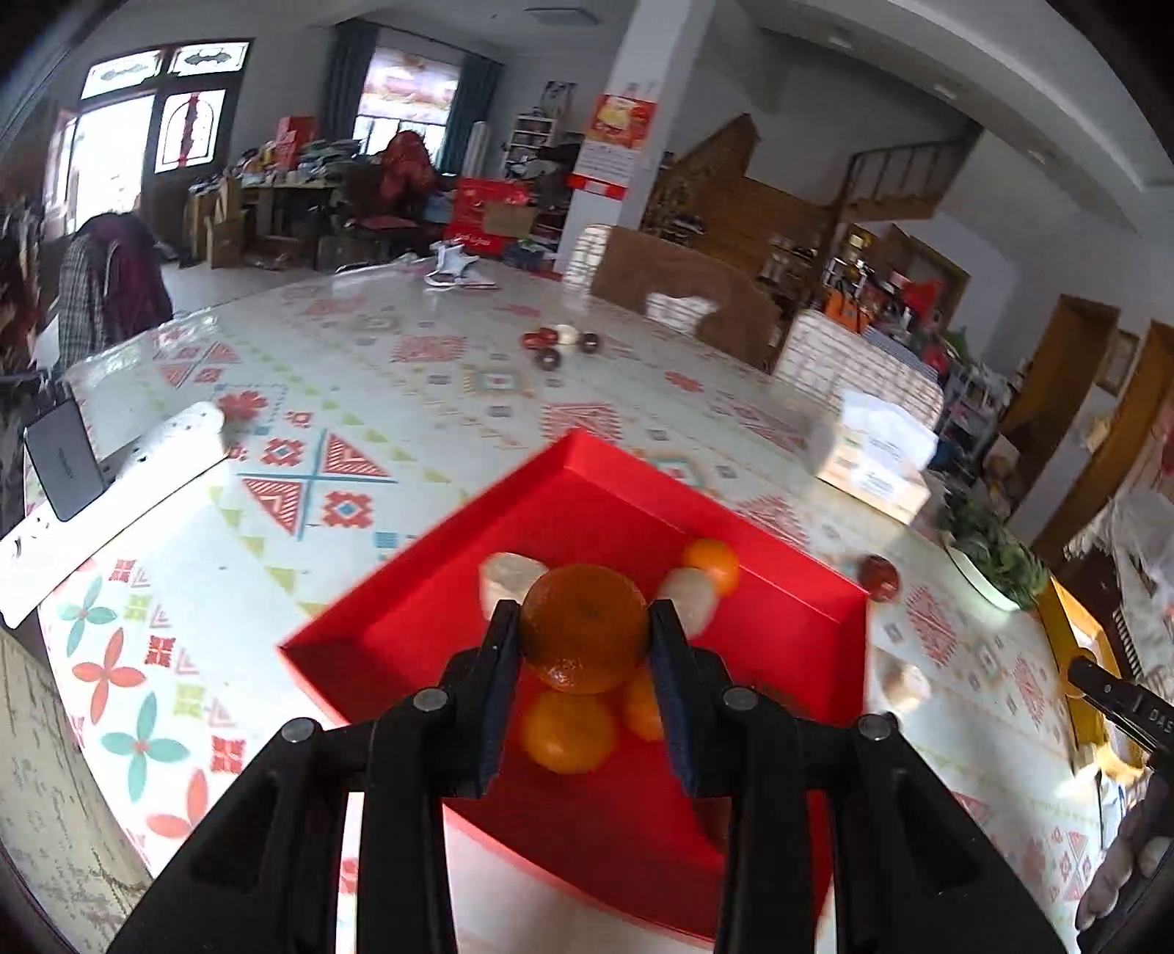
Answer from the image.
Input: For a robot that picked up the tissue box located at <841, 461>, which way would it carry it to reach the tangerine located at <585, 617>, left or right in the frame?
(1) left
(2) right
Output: 1
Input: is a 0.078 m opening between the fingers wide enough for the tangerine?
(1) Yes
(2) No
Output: 1
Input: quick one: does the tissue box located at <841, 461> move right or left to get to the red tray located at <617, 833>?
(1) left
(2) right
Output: 1
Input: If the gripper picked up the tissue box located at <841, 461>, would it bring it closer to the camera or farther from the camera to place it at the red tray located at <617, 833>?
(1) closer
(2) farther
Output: 1
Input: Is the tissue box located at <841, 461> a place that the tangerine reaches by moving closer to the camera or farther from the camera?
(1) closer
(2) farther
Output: 2
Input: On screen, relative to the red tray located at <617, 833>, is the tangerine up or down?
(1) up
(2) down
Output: 1
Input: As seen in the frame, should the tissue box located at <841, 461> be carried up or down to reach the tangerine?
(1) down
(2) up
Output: 1
